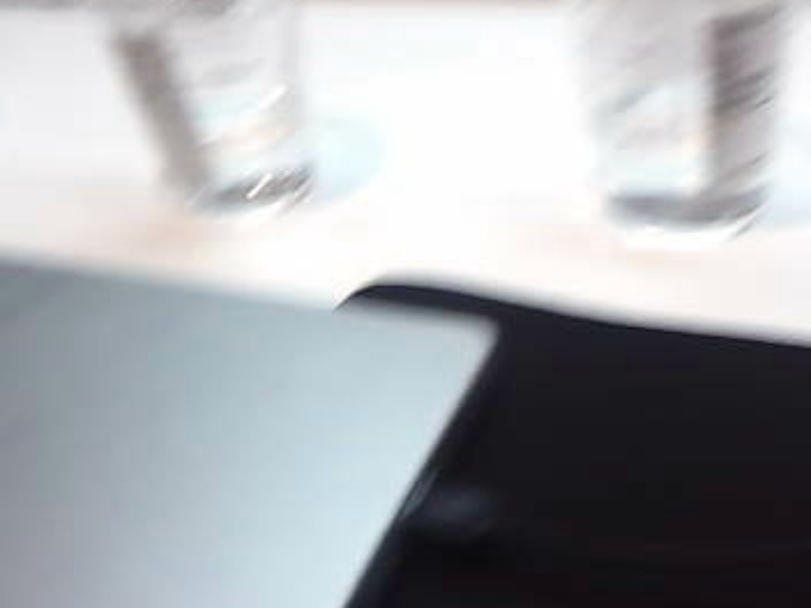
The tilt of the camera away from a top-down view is 55°.
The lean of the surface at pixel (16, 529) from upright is 89°.
